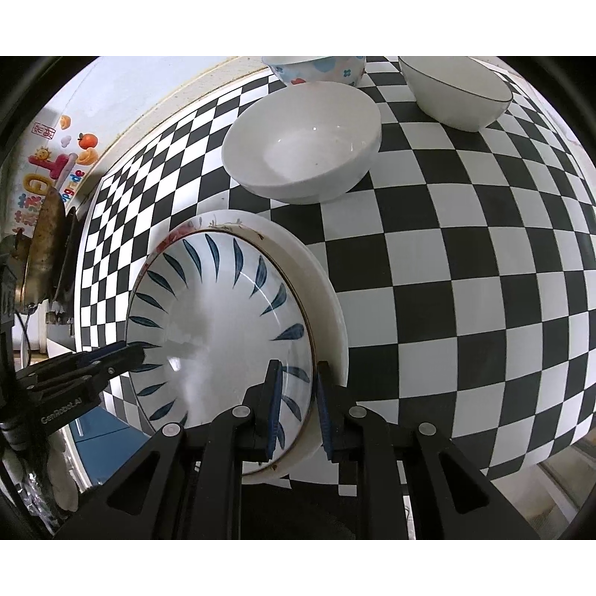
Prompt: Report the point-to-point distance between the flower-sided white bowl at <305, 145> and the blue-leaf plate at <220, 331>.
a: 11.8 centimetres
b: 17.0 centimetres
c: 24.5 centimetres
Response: b

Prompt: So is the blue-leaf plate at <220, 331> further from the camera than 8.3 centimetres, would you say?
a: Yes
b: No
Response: a

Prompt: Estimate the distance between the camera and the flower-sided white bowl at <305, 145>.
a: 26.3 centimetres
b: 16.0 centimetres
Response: b

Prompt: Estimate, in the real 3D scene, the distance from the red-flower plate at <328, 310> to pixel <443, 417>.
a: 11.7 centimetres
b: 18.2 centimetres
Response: a

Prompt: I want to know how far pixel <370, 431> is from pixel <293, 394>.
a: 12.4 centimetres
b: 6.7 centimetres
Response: b

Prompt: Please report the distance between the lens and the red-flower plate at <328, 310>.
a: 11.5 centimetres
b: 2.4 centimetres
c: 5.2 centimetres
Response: a

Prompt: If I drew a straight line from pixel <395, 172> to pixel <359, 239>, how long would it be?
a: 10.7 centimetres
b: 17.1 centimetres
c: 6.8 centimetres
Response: c

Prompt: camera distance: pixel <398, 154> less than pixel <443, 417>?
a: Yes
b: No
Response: b

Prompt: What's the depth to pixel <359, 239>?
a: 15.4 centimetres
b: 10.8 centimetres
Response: a

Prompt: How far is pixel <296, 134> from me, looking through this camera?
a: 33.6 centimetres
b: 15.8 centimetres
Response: b

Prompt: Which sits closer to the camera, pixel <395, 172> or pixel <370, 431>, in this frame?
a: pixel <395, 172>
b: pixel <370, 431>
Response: b

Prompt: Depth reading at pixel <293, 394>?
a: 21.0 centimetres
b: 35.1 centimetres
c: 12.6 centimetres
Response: c

